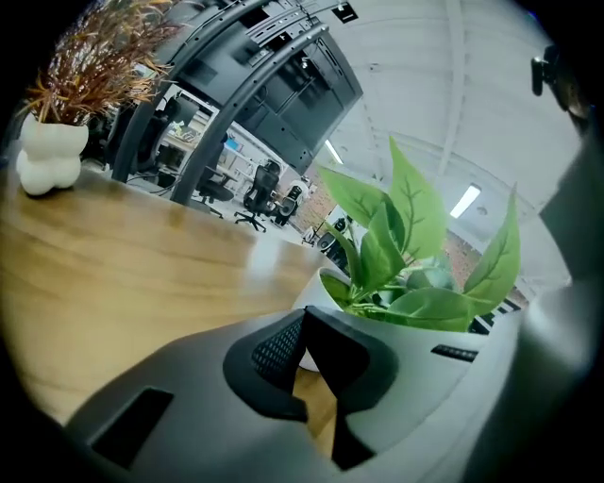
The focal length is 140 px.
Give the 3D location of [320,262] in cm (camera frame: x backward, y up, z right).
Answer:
(-50.0, -8.0, 6.3)

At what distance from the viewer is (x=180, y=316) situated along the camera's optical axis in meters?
0.092

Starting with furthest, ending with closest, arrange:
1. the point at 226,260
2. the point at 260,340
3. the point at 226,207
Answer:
the point at 226,207 → the point at 226,260 → the point at 260,340

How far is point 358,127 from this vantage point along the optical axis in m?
2.332

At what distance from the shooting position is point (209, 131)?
11.48 inches

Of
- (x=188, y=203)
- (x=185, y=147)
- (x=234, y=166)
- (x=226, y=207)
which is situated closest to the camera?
(x=188, y=203)

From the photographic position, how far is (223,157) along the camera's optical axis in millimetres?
2326

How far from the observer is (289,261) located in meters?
0.342

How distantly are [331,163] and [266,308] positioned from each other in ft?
14.056

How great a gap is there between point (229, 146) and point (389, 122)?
2843 millimetres

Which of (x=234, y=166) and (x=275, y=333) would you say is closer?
(x=275, y=333)

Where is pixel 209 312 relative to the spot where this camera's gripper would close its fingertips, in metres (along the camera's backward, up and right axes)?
(-0.006, -0.017, -0.099)

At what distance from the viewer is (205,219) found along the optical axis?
256mm

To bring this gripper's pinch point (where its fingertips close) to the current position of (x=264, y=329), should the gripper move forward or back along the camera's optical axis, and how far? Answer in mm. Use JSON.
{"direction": "back", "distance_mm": 40}

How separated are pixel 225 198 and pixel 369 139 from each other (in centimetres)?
290.4

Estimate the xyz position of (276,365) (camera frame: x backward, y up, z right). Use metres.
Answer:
(-0.066, -0.073, -0.015)

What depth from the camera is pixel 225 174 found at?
172.7cm

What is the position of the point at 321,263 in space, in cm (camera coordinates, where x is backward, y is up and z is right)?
(-50.3, -8.3, 6.7)

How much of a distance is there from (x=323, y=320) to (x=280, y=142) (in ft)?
2.004

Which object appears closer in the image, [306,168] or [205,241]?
[205,241]

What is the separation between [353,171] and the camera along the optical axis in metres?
3.660

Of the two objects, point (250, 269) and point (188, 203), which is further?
point (188, 203)

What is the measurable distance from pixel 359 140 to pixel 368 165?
2.812 ft

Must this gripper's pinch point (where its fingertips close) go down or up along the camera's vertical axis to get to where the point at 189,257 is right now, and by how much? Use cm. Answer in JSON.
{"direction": "up", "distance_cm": 3.2}

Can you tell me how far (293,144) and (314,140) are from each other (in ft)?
0.468

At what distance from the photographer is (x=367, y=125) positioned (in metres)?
2.129

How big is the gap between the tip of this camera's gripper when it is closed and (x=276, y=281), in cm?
14.0
